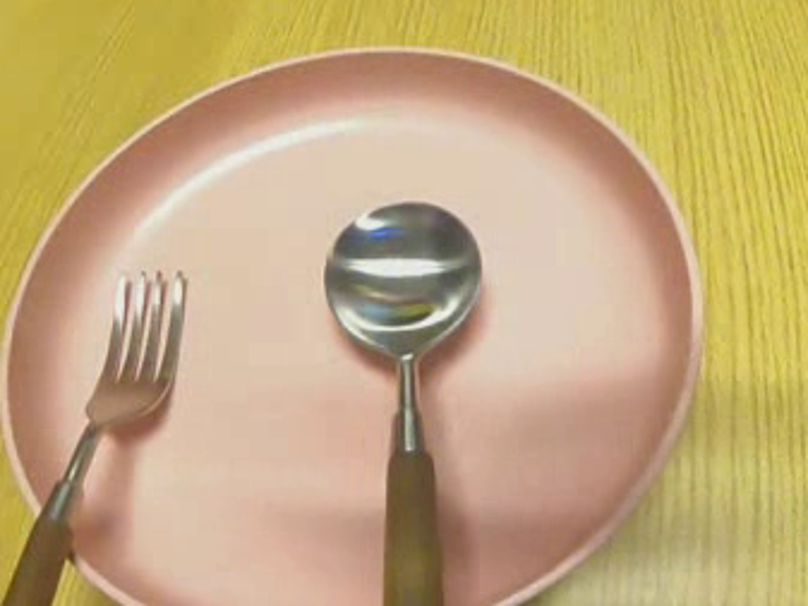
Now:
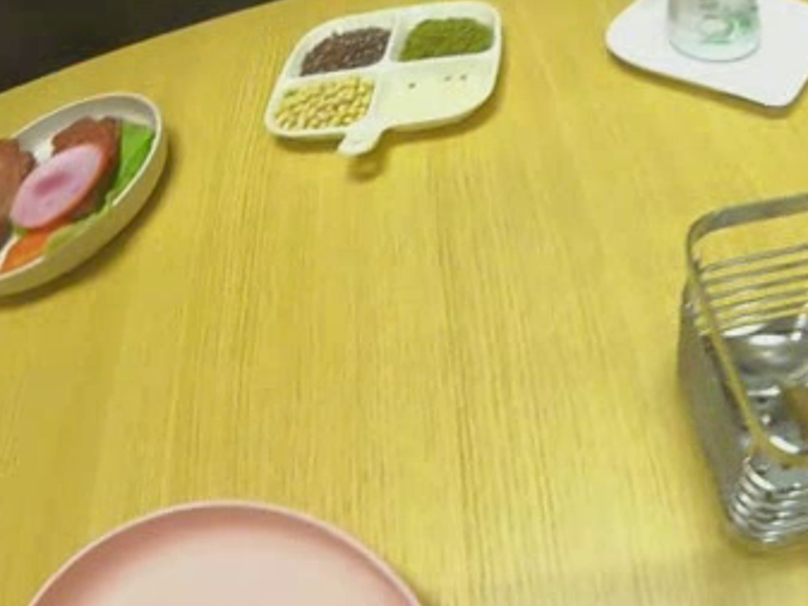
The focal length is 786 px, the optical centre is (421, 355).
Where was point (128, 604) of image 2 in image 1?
[232, 173]
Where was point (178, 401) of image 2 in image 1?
[334, 6]
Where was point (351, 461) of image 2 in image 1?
[539, 69]
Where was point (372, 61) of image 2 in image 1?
out of view
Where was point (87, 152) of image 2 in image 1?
out of view
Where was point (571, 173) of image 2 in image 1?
out of view
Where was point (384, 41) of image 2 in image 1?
out of view
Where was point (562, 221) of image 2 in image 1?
out of view
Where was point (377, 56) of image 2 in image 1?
out of view
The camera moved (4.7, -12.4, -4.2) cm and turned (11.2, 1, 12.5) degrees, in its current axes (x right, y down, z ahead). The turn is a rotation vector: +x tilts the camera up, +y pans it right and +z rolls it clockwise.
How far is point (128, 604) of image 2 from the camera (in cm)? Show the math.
Same point in image 1: (232, 173)
Lens distortion: too large to triangulate
Depth by eye ≈ 29.8 cm
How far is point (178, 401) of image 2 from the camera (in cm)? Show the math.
Same point in image 1: (334, 6)
Lens distortion: too large to triangulate
Depth by eye ≈ 37.7 cm
